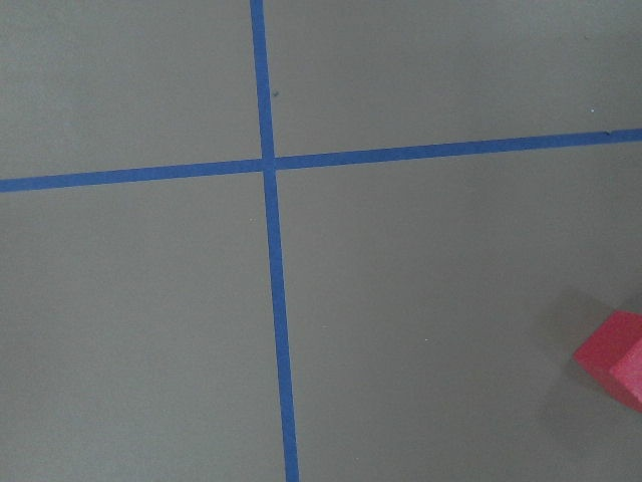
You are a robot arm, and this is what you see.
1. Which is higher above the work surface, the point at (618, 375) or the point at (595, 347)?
point at (618, 375)
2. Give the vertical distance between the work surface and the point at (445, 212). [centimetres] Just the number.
0.0
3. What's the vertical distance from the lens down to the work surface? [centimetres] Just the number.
36.6
